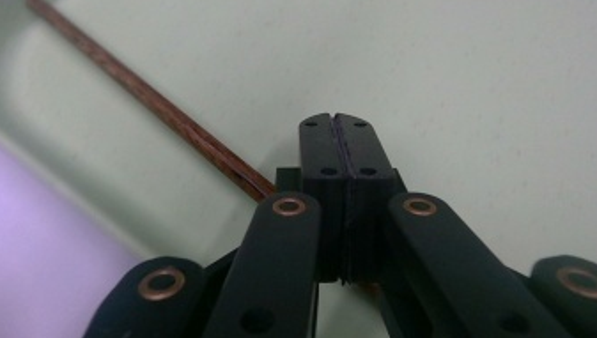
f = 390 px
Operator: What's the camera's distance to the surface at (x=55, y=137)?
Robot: 4.6 inches
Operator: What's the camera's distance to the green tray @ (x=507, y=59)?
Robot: 4.9 inches
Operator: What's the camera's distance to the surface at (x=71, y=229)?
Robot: 4.4 inches
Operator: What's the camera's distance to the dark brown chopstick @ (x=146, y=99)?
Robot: 4.6 inches
